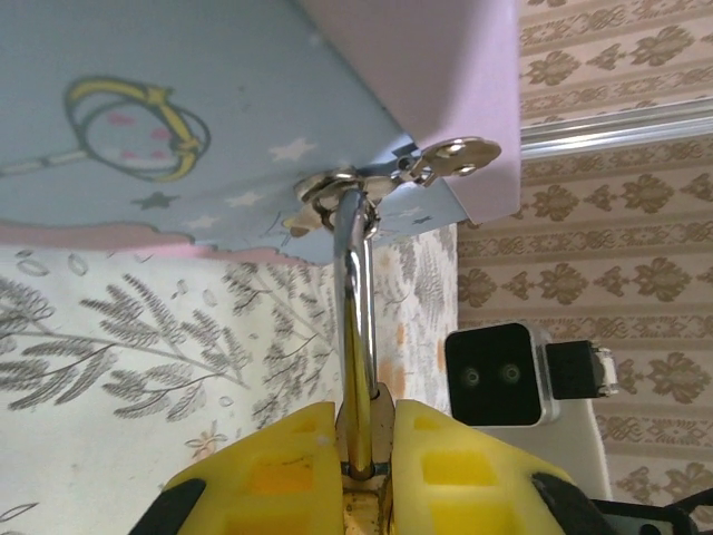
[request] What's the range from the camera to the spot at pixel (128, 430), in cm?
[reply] 11.4 centimeters
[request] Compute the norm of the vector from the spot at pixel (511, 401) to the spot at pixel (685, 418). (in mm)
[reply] 564 millimeters
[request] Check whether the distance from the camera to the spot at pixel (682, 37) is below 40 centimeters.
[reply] No
